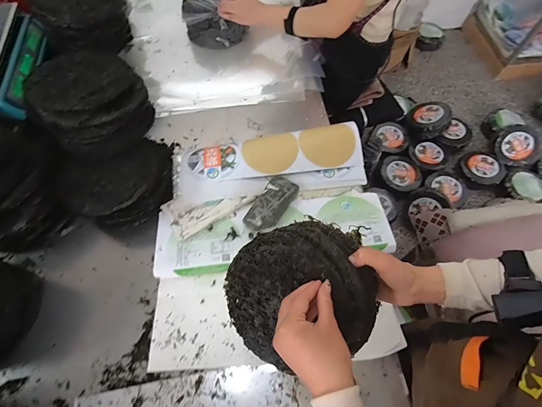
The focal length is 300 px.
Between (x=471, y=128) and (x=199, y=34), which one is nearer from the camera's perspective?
(x=199, y=34)

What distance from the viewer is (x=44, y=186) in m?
0.62

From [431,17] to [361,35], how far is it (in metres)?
1.74

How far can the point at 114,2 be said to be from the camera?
79.8cm

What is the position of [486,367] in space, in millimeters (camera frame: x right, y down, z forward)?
(274, 208, 384)

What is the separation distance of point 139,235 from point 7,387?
351 millimetres

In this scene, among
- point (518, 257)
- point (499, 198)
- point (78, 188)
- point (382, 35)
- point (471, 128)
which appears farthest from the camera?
point (471, 128)

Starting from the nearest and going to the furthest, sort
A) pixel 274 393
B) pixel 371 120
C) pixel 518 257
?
pixel 518 257, pixel 274 393, pixel 371 120

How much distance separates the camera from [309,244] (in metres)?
0.41

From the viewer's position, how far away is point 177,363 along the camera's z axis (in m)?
0.56

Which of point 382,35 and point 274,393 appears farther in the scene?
point 382,35

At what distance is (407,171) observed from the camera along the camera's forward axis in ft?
4.80

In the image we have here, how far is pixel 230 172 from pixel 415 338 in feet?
1.66

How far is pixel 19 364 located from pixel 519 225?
1249 millimetres

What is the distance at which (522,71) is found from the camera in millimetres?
1921

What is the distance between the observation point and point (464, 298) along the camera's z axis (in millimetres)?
381

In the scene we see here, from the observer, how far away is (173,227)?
65.0 centimetres

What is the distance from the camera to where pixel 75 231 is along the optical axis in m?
0.70

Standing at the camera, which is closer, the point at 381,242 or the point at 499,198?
the point at 381,242

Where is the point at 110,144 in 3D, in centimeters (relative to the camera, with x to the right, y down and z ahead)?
(-33.0, -12.1, 61.8)

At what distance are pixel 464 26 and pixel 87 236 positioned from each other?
2731 mm

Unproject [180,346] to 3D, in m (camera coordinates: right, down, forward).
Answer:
(-0.174, 0.272, 0.576)

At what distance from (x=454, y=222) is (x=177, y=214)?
0.79m
